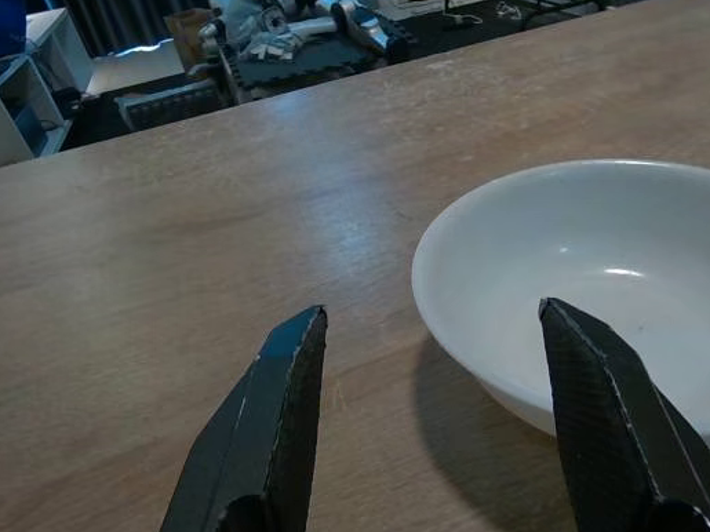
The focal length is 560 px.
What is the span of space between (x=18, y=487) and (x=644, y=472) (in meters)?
0.230

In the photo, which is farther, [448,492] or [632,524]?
[448,492]

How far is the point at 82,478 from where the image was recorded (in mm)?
223

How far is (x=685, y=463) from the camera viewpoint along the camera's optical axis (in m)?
0.068

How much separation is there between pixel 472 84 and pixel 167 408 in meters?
0.395

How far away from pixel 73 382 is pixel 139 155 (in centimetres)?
29.1

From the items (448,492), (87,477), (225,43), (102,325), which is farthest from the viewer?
(225,43)

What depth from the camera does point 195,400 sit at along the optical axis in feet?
0.804

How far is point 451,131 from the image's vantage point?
0.438 m

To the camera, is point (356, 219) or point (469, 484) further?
point (356, 219)

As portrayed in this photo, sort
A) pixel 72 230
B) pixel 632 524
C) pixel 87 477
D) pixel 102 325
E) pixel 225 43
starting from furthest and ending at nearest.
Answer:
1. pixel 225 43
2. pixel 72 230
3. pixel 102 325
4. pixel 87 477
5. pixel 632 524

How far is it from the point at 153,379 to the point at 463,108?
33.0 cm

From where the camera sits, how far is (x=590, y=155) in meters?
0.360

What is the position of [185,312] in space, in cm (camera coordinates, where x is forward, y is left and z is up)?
(30.0, 8.6, -2.3)

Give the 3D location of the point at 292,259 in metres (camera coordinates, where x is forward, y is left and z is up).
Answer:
(0.323, 0.034, 0.004)

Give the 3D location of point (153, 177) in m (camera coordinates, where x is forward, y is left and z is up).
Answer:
(0.468, 0.159, 0.071)

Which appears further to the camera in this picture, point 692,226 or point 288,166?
point 288,166

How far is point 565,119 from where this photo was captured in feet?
1.365

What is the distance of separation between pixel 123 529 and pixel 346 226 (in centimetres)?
19.4

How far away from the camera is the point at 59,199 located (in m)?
0.464

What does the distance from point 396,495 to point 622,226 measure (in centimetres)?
14.9

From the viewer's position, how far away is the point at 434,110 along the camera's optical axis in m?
0.478

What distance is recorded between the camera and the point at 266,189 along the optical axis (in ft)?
1.337
